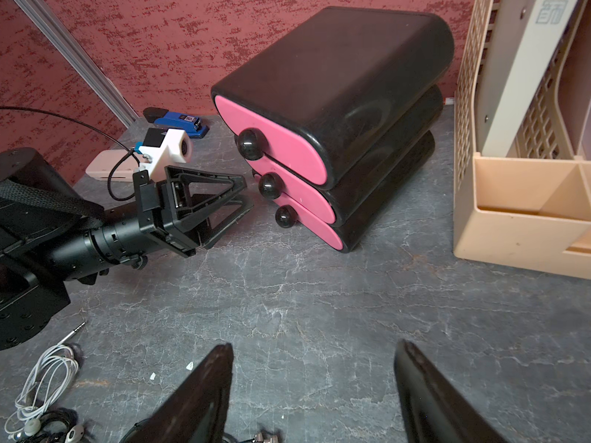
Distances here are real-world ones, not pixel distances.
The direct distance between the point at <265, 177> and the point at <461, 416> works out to 26.8 cm.
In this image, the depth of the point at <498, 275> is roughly 26.3 cm.
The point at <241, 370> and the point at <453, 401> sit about 27.1 cm from each other.
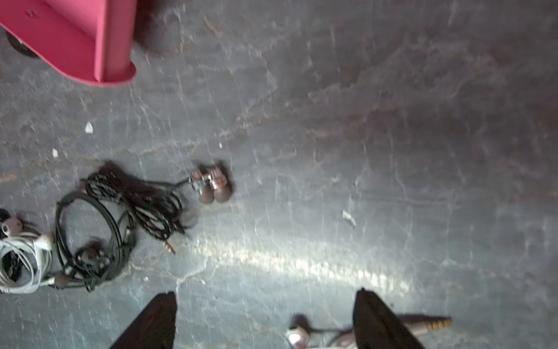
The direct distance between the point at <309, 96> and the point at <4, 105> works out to 30.1 cm.
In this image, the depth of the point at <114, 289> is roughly 25.2 cm.
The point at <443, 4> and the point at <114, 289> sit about 31.0 cm from each other.
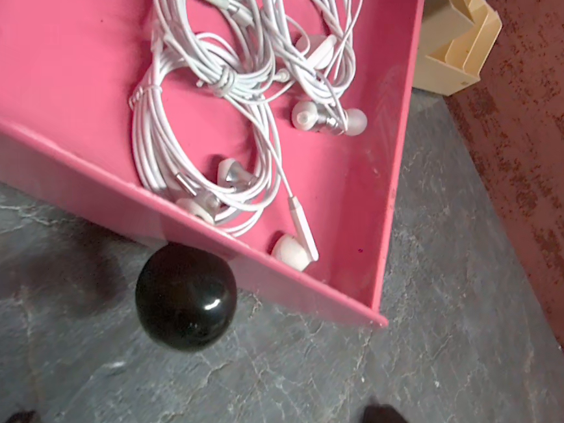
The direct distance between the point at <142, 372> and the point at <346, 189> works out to 11.7 cm.
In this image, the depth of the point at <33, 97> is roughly 11.2 cm.
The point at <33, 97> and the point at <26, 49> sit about 1.3 cm from each other.
